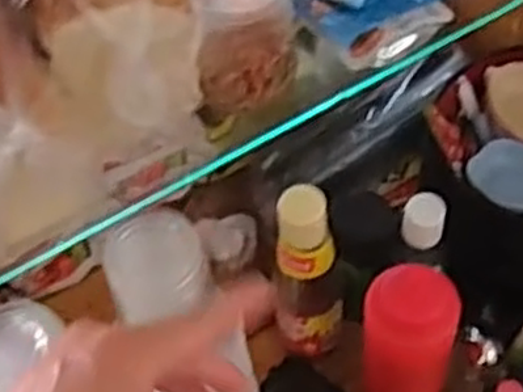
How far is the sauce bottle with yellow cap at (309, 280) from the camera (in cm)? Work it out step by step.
Endpoints: (307, 183), (310, 356)
Actual size ~ 13.4 cm
Size in pixels = sqrt((310 - 307)**2 + (356 - 183)**2) = 173 px
Focal length ~ 880 px
Distance = focal length * actual size / size in pixels = 880 * 13.4 / 173 = 68.2 cm
